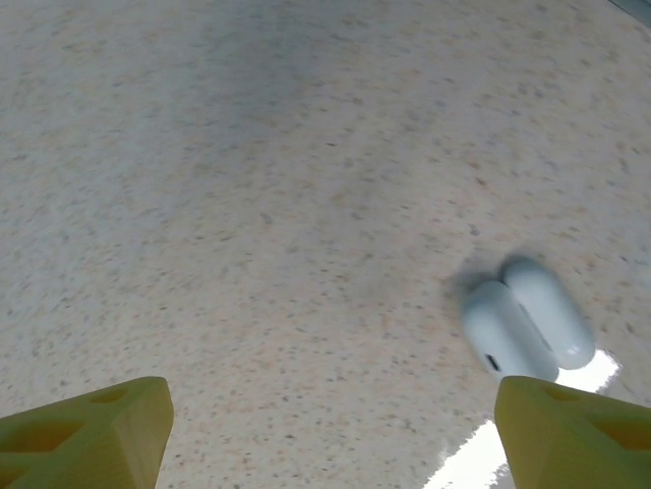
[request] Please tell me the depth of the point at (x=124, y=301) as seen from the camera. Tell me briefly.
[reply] The point at (x=124, y=301) has a depth from the camera of 0.266 metres.
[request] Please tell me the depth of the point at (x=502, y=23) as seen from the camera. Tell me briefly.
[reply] The point at (x=502, y=23) has a depth from the camera of 0.209 metres.
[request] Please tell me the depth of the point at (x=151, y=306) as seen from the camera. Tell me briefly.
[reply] The point at (x=151, y=306) has a depth from the camera of 0.261 metres.
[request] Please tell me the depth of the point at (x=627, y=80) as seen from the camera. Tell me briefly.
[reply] The point at (x=627, y=80) has a depth from the camera of 0.196 metres.
